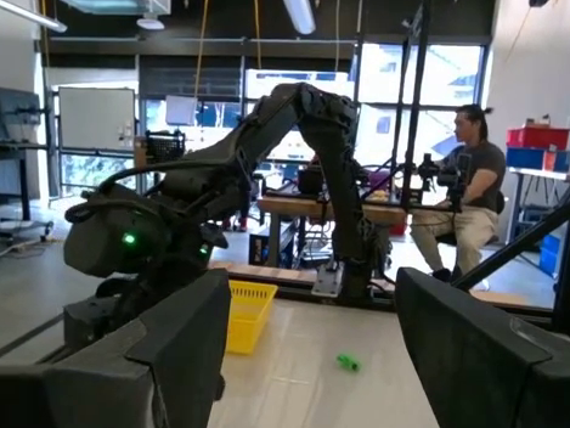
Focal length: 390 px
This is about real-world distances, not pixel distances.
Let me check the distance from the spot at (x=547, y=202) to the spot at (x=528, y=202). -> 0.5 feet.
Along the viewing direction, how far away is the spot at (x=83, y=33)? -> 14.0 feet.
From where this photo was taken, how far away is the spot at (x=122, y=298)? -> 1.1 feet.
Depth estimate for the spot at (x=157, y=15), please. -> 13.6 feet.
